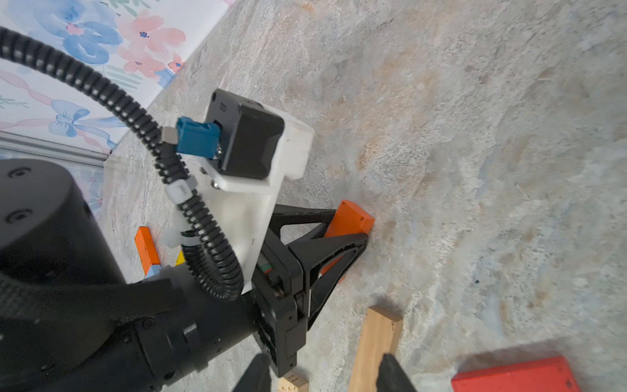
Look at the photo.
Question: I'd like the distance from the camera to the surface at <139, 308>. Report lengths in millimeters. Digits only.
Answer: 135

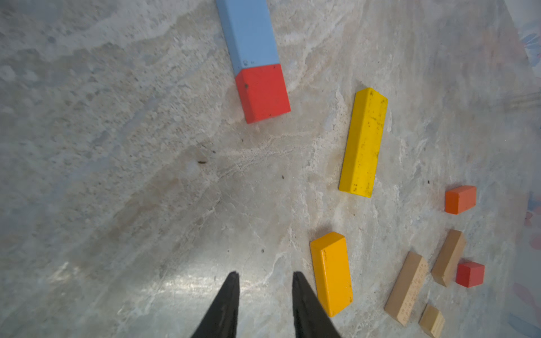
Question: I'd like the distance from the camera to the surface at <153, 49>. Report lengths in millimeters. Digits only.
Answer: 107

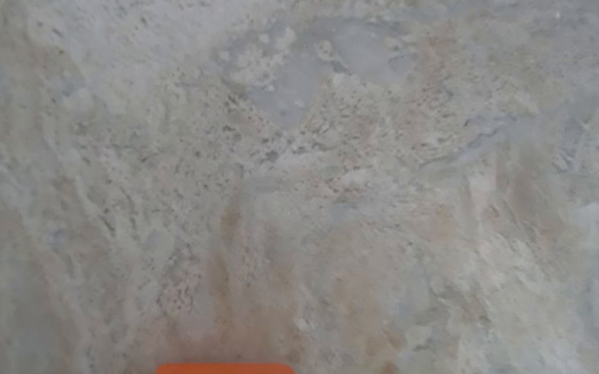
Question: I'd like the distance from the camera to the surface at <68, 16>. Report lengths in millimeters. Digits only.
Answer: 91

